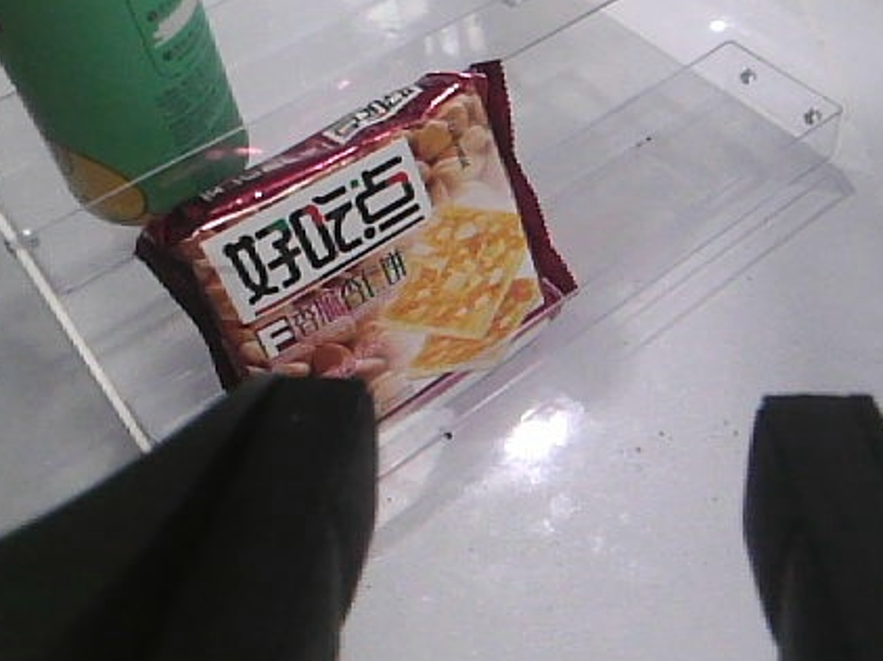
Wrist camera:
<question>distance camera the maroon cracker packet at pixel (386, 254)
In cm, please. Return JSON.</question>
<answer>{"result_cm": 37.9}</answer>
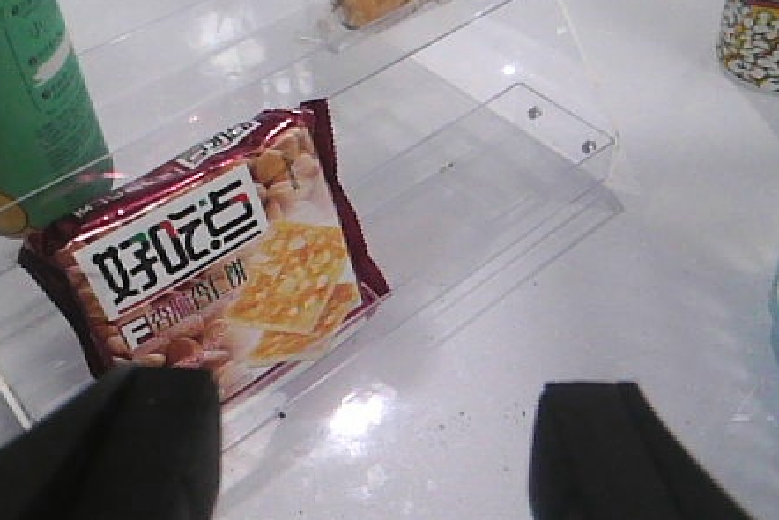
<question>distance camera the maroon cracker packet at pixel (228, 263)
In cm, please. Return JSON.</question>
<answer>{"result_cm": 37.8}</answer>
